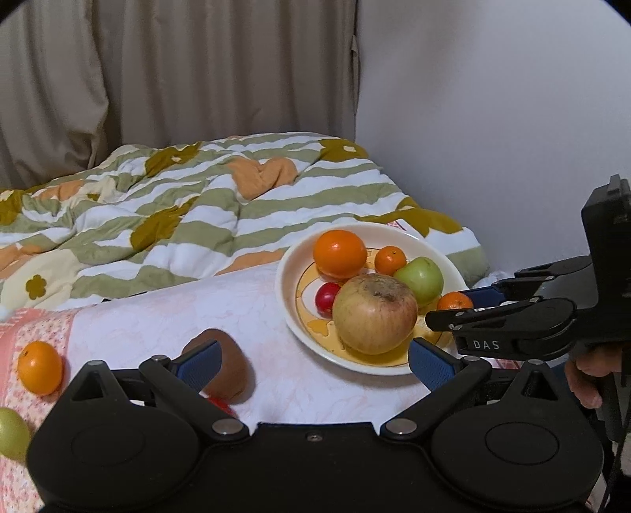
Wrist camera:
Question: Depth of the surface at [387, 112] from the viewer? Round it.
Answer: 101 centimeters.

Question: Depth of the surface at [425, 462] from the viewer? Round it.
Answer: 5 centimeters.

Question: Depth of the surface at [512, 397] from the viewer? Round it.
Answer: 7 centimeters.

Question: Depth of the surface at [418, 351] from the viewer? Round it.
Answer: 13 centimeters.

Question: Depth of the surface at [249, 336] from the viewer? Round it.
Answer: 28 centimeters.

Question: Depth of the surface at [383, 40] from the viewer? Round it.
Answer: 84 centimeters.

